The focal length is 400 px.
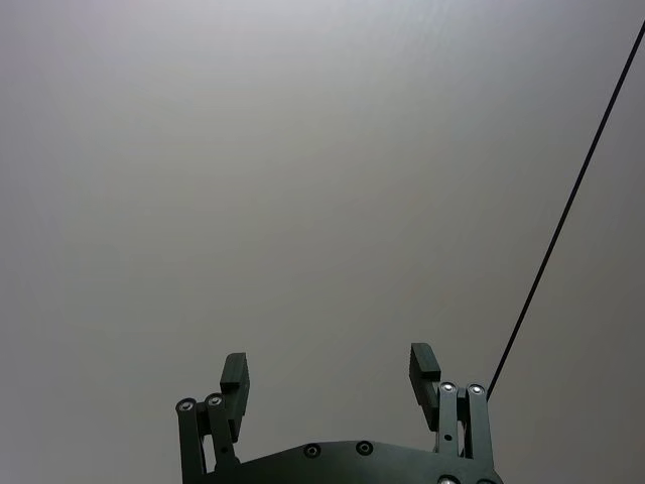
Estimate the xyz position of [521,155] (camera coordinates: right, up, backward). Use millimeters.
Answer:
(196, 84, -383)

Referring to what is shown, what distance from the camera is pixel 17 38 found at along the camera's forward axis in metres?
0.497

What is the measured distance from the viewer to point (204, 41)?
446mm

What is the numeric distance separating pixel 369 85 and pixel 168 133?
0.768ft

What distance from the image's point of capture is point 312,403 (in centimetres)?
43.3

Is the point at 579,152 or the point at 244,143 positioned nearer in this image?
the point at 579,152

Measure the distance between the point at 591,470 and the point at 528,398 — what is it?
85 mm

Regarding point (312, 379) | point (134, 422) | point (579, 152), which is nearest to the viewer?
point (579, 152)

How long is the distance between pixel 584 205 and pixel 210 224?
0.383 meters

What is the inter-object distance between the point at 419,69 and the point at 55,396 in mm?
586

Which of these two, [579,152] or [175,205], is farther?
[175,205]

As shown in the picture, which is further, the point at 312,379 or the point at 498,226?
the point at 312,379

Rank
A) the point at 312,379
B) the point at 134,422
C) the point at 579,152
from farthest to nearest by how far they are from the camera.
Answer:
the point at 134,422
the point at 312,379
the point at 579,152

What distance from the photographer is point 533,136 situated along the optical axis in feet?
1.247

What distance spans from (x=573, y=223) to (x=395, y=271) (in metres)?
0.174

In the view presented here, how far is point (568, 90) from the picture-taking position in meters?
0.373

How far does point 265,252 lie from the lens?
0.438 meters

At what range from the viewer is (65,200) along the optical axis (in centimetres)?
49.1

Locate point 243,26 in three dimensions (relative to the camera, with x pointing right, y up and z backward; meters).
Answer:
(-0.084, 0.239, -0.436)

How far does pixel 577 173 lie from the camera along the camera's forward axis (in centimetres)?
37.3

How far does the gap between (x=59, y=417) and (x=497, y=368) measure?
53.1 cm

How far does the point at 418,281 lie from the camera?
406mm

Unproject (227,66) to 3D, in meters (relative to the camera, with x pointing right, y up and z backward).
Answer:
(-0.103, 0.197, -0.441)
